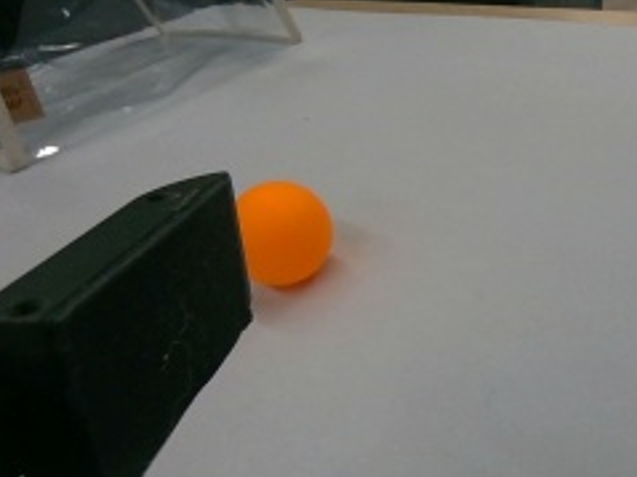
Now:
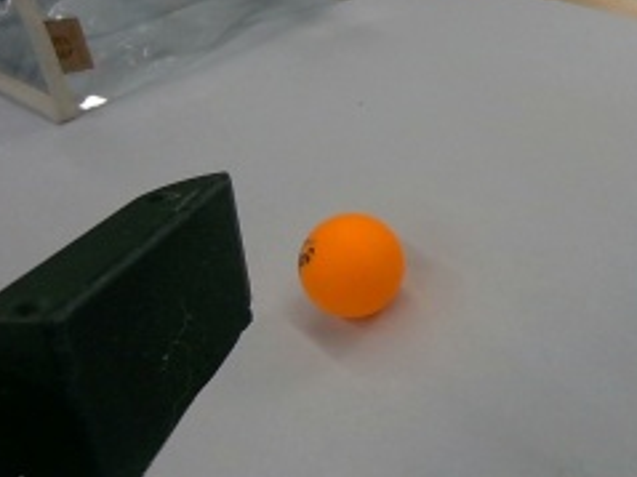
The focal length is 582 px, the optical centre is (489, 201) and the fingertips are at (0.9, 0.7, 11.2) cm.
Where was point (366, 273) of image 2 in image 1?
[289, 236]
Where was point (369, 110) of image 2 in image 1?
[316, 124]
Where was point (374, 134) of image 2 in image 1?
[320, 142]
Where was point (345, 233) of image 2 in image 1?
[267, 198]
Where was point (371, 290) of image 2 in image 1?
[296, 254]
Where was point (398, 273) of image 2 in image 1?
[326, 239]
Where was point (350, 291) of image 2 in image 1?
[274, 253]
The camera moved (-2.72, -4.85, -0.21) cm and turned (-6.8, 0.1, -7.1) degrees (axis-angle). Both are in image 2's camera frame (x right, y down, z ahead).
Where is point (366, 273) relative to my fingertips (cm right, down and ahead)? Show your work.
Match in image 1: (289, 236)
Lens distortion: small
Without the rotation = (289, 236) rotated by (6.8, -0.1, 7.1) degrees = (289, 142)
Shift in y = 142 - 273 = -131 px
Pixels from centre = 142 - 201 = -59 px
Depth = (focal length × move down - pixels from centre × move ahead) / shift = (582 × (-4.85) - (-59) × (-0.21)) / (-131) = (-2822.7 - 12.39) / (-131) = -2835.09 / (-131) = 21.6 cm
Right of the camera = (x - centre x) × depth / focal length = (366 - 489) × 21.6 / 582 = -4.6 cm
Down from the camera = (y - centre y) × depth / focal length = (273 - 201) × 21.6 / 582 = 2.7 cm
Offset = (right, down, depth) - fingertips = (-4.6, 2.7, 21.6) - (0.9, 0.7, 11.2) = (-5.5, 2.0, 10.4) cm
Would the fingertips close on that exact spot? no
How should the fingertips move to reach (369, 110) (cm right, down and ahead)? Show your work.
Match in image 1: (316, 124)
Lens distortion: small
Without the rotation = (316, 124) rotated by (6.8, -0.1, 7.1) degrees = (326, 31)
Shift in y = 31 - 110 = -79 px
Pixels from centre = 31 - 201 = -170 px
Depth = (focal length × move down - pixels from centre × move ahead) / shift = (582 × (-4.85) - (-170) × (-0.21)) / (-79) = (-2822.7 - 35.7) / (-79) = -2858.4 / (-79) = 36.2 cm
Right of the camera = (x - centre x) × depth / focal length = (369 - 489) × 36.2 / 582 = -7.5 cm
Down from the camera = (y - centre y) × depth / focal length = (110 - 201) × 36.2 / 582 = -5.7 cm
Offset = (right, down, depth) - fingertips = (-7.5, -5.7, 36.2) - (0.9, 0.7, 11.2) = (-8.4, -6.4, 25.0) cm
Would the fingertips close on that exact spot? no
